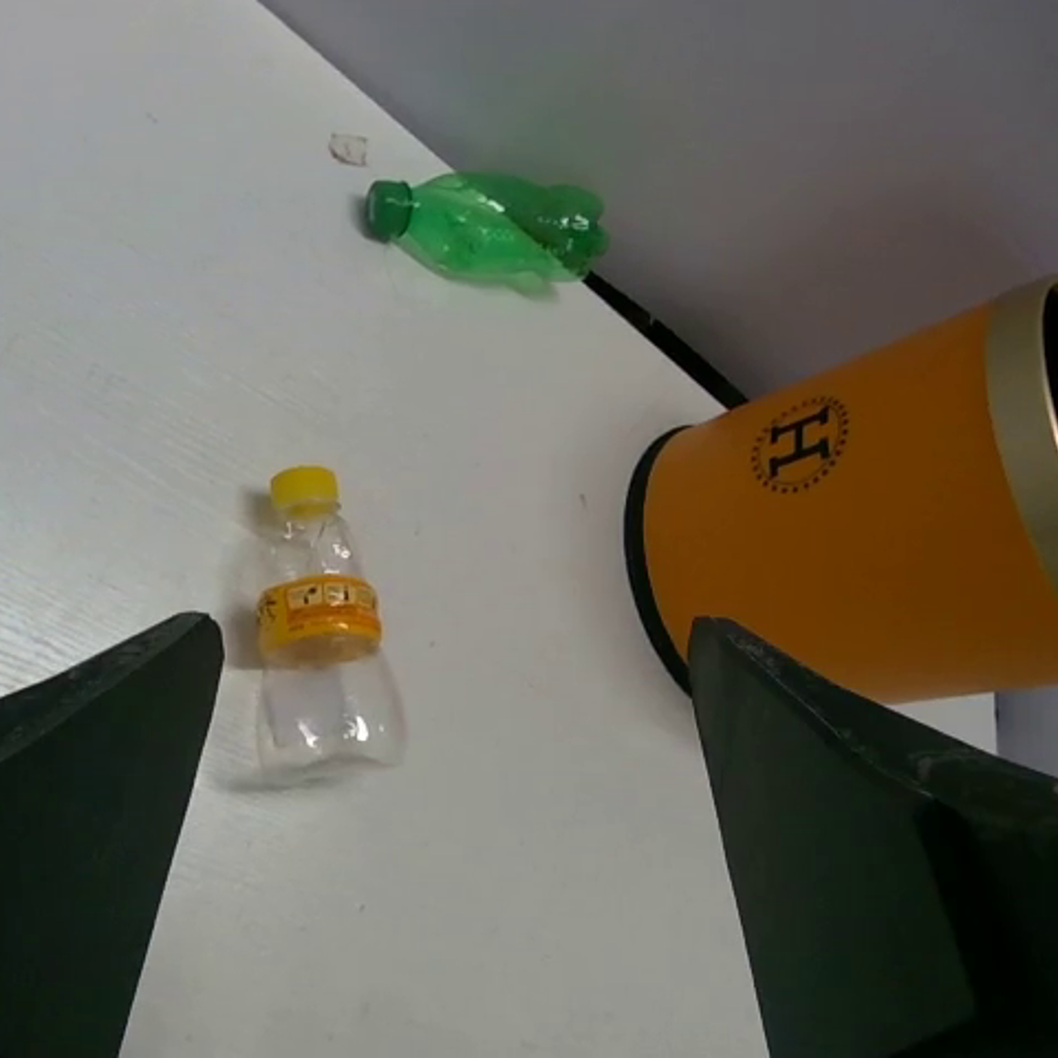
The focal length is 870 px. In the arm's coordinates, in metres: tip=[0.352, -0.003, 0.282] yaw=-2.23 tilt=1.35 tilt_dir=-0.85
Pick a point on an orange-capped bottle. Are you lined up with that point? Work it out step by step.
Orange-capped bottle: pixel (318, 640)
Spot straight below the gripper: (43, 778)
Offset right in the image ≈ 0.088 m
Offset up in the image ≈ 0.062 m
Image right, in the arm's axes = (cos(yaw), sin(yaw)) = (cos(-2.23), sin(-2.23)) = (-0.612, -0.790)
Image up, in the arm's axes = (-sin(yaw), cos(yaw)) = (0.790, -0.612)
Move = offset right · image right + offset up · image up = 0.088 · (-0.612, -0.790) + 0.062 · (0.790, -0.612) = (-0.005, -0.107) m
Goal = tip + move = (0.352, -0.003) + (-0.005, -0.107) = (0.347, -0.110) m
Distance to move = √((-0.005)² + (-0.107)²) = 0.107 m
Lined up (within 0.02 m)? 0.107 ≥ 0.02, so no
